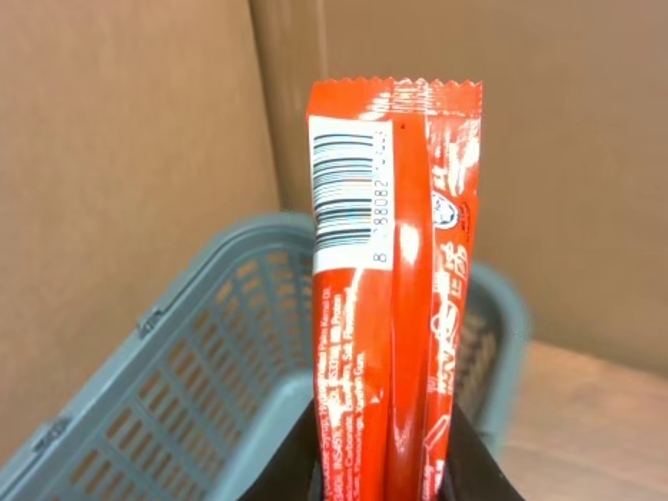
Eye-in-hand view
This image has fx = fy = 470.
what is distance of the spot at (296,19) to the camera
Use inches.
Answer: It's roughly 20.9in from the lens.
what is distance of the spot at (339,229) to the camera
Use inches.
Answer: It's roughly 2.8in from the lens.
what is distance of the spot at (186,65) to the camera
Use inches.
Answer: It's roughly 19.4in from the lens.
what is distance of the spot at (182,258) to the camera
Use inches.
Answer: It's roughly 21.8in from the lens.
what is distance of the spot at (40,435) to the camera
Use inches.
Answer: It's roughly 13.0in from the lens.
